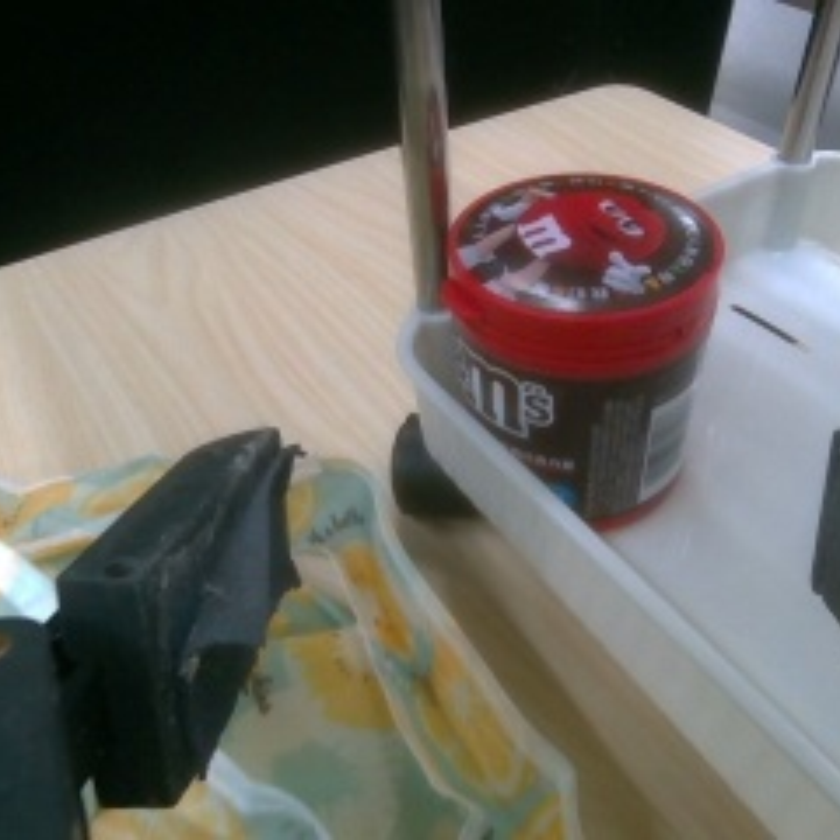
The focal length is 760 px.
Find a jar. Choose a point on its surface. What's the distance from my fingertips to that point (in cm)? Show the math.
Where the fingertips would meet: pixel (541, 464), depth ≈ 11.2 cm
Jar: pixel (586, 344), depth ≈ 15.9 cm
Ahead = object depth − fingertip depth = 15.9 − 11.2 = 4.7 cm
Right of the fingertips ≈ 1.3 cm
Down from the fingertips ≈ -2.2 cm
Total distance = √(ahead² + right² + down²) = √(4.7² + 1.3² + (-2.2)²) = 5.3 cm
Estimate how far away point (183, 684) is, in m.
0.067
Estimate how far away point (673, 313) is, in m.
0.160
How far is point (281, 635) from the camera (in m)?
0.204
